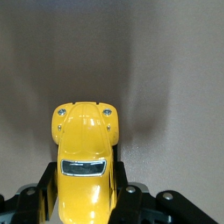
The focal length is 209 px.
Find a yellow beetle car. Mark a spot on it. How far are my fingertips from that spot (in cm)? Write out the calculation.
Where the fingertips would meet: pixel (86, 171), depth ≈ 16.4 cm
Yellow beetle car: pixel (84, 165), depth ≈ 12.5 cm
Ahead = object depth - fingertip depth = 12.5 - 16.4 = -3.9 cm
Right of the fingertips ≈ 0.1 cm
Down from the fingertips ≈ -1.8 cm
Straight-line distance = √(ahead² + right² + down²) = √((-3.9)² + 0.1² + (-1.8)²) = 4.3 cm
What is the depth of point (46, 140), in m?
0.164
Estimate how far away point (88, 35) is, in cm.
14.5
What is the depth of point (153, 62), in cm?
14.8
